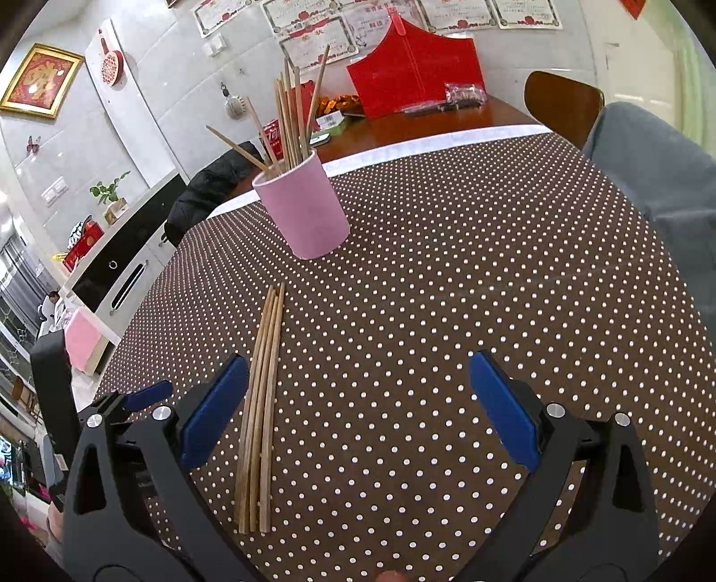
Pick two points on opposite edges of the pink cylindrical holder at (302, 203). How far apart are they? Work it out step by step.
Real size: about 7.7 cm
Edge pixels: (274, 222), (335, 193)
Apparent size = sqrt((335 - 274)^2 + (222 - 193)^2) = 68 px
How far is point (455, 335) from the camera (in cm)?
19.3
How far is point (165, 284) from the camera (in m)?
0.448
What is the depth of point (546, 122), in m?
0.606
